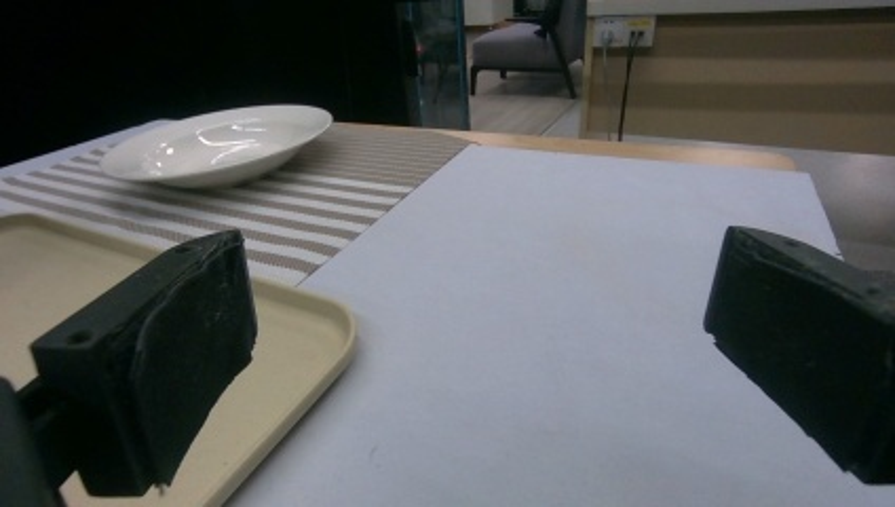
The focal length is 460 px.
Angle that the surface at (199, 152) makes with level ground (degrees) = 26
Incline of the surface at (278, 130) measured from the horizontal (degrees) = 37
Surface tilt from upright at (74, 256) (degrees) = 86
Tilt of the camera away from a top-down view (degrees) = 59
